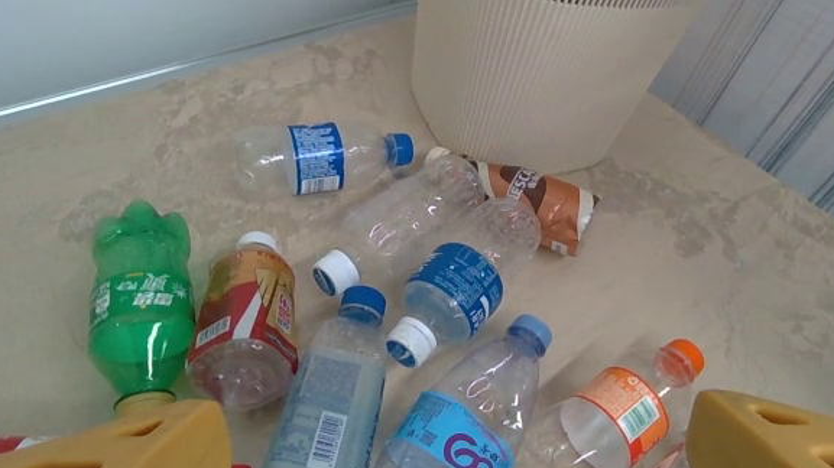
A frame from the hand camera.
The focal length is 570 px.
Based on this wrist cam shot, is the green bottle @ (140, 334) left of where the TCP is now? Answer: yes
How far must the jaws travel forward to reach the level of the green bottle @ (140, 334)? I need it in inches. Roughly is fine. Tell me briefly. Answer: Close to 8 inches.
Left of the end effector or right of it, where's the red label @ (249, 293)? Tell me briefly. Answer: Left, I think.
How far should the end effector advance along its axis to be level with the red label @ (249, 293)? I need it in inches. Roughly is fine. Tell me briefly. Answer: About 9 inches along the axis.
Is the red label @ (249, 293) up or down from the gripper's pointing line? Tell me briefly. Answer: You'd move down.
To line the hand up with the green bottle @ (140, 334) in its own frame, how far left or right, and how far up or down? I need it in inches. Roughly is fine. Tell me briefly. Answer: Go 7 inches to the left and 5 inches down.
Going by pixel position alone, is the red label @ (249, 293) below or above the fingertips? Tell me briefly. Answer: In the shot, the red label @ (249, 293) is above the fingertips.
